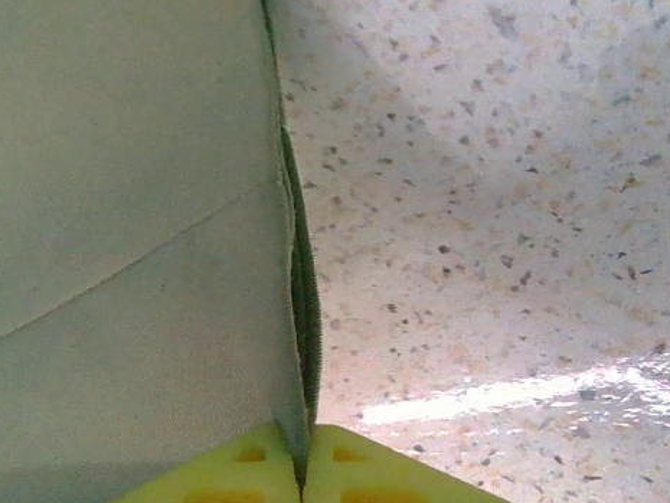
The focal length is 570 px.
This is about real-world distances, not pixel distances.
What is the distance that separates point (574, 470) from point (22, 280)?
0.169m

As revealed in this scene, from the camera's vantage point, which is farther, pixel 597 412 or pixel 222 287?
pixel 222 287

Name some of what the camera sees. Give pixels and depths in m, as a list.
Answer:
- olive skirt (51, 183): 0.168 m

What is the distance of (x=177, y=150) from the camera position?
0.152 m

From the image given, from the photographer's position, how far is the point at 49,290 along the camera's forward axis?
6.93 inches

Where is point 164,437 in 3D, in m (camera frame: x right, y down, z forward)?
(-0.050, 0.054, 0.162)

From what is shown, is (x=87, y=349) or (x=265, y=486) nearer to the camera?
(x=265, y=486)

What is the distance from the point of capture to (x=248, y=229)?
0.148m

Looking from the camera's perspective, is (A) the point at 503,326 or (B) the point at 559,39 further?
(A) the point at 503,326

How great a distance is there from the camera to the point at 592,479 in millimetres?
132

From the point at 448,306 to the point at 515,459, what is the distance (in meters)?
0.041

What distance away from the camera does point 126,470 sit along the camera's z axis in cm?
17.0

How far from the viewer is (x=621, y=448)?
127 millimetres

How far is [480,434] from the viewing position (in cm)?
14.2

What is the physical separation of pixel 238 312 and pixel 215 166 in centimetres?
4.0

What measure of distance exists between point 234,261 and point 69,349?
0.070m

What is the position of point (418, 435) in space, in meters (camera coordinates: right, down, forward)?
(0.022, 0.048, 0.150)

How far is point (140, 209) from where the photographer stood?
6.29 inches
